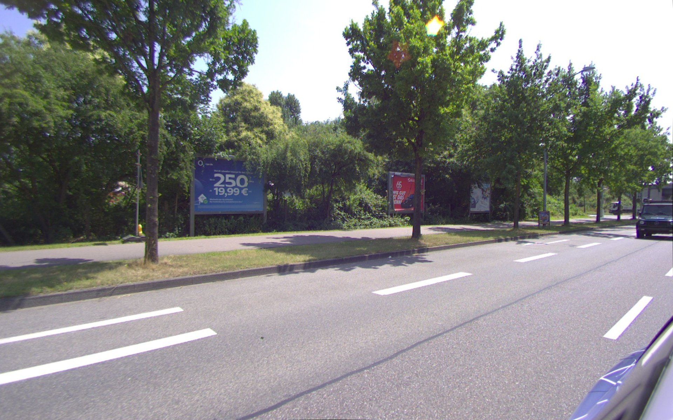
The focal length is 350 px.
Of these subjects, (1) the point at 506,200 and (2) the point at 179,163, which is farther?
(1) the point at 506,200

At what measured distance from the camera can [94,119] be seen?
12.1m

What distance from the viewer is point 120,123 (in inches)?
476

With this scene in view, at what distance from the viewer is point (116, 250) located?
9750mm

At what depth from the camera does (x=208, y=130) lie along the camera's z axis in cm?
1702

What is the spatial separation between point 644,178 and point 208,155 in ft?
157

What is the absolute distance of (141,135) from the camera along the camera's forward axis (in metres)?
13.9

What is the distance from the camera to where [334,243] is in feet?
40.5

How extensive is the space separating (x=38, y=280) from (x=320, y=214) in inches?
619

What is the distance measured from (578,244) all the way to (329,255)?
11.5 meters

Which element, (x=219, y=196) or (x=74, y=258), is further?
(x=219, y=196)

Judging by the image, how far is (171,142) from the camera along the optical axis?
13.9 m

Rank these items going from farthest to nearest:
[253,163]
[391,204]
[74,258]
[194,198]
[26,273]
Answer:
[391,204] > [253,163] > [194,198] > [74,258] > [26,273]

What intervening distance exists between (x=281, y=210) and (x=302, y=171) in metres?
5.21

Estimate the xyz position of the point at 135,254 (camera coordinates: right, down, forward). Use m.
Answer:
(-5.16, 1.22, 9.11)

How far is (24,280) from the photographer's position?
6050mm

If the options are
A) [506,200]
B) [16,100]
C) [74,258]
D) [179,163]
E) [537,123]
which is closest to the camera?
[74,258]

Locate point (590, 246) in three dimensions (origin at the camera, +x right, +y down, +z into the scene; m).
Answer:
(10.11, 1.53, 13.63)

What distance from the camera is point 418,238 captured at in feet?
45.3

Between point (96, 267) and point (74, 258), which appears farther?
point (74, 258)

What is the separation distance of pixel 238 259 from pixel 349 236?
6806mm

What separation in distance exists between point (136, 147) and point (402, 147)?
1023 centimetres

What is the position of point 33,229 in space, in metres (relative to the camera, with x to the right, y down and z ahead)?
(-12.99, 0.97, 15.16)
